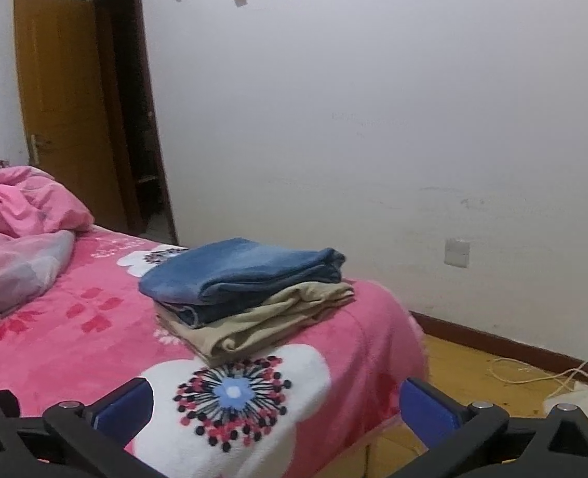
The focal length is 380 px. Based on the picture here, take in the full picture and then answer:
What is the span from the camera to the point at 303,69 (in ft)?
4.371

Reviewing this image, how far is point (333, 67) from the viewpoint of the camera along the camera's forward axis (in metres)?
1.251

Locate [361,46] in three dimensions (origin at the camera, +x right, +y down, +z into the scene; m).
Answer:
(0.223, -0.638, 1.157)

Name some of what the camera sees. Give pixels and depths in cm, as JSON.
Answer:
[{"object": "beige garment", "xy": [271, 322], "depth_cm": 45.9}, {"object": "blue garment", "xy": [240, 270], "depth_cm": 48.5}, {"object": "white wall", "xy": [385, 114], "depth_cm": 118.4}, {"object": "open wooden door", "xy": [63, 104], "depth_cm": 215.1}]

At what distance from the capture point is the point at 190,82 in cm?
177.1

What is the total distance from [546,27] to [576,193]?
0.458m

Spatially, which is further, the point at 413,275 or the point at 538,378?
the point at 413,275

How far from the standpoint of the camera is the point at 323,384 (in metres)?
0.420

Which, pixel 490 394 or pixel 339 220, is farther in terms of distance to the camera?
pixel 339 220

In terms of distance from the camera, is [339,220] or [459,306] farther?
[339,220]

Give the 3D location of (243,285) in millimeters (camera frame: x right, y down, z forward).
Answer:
(-59, 54, 450)

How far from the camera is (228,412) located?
1.180 ft

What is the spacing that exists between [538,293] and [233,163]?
4.412 ft

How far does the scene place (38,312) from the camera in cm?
64.1

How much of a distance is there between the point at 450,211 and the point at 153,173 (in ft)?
8.689

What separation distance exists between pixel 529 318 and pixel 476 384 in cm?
27.1

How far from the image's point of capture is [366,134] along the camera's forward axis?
1.256m

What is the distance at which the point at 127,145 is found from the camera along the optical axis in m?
2.942
